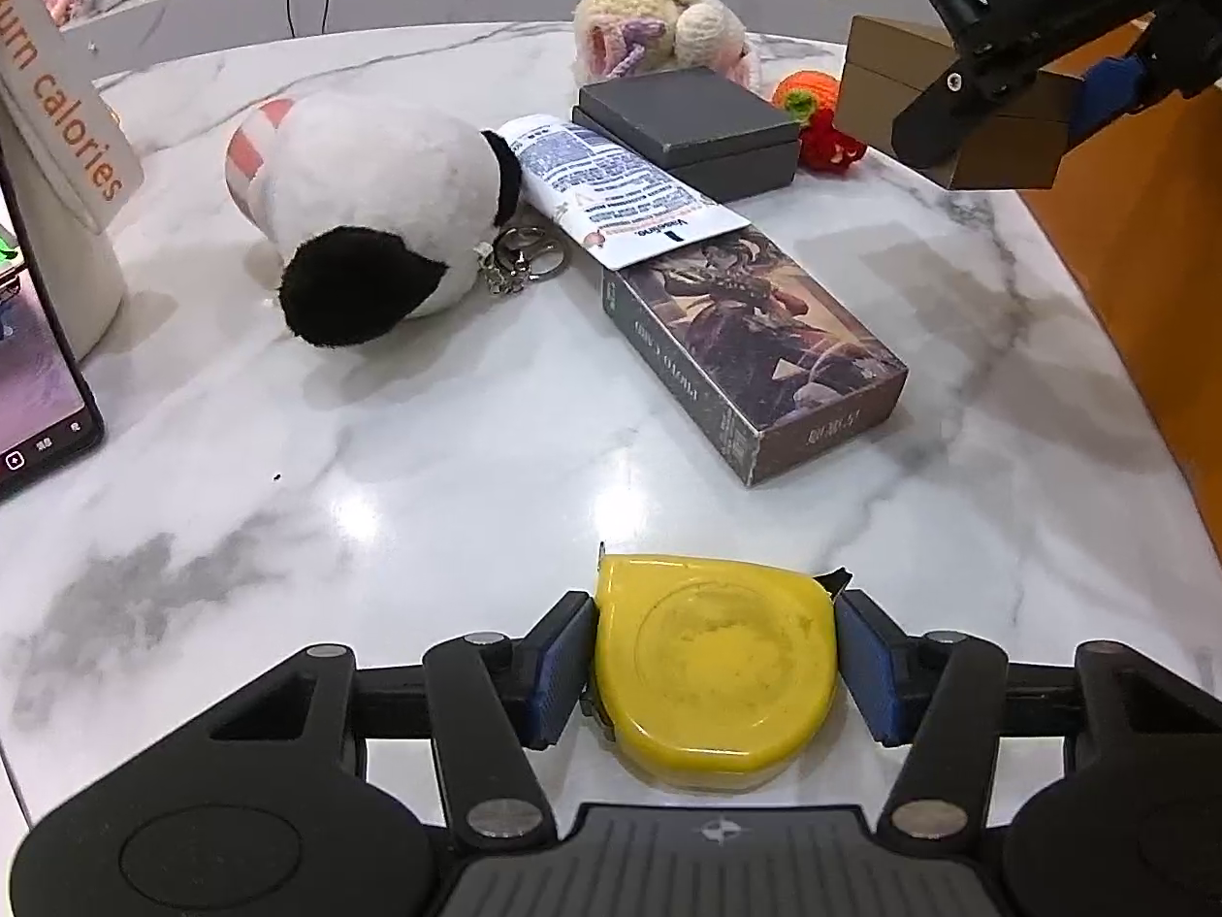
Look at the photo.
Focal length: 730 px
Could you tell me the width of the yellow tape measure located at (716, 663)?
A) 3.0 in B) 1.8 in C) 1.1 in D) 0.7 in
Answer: B)
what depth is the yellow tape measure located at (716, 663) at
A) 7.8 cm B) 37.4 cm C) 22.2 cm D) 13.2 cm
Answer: D)
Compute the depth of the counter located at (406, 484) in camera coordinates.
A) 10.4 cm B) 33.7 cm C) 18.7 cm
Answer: C)
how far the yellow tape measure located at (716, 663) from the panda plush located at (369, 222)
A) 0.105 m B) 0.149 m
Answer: B)
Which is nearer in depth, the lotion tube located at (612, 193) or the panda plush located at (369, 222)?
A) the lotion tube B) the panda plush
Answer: B)
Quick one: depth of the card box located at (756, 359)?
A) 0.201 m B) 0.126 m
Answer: A)
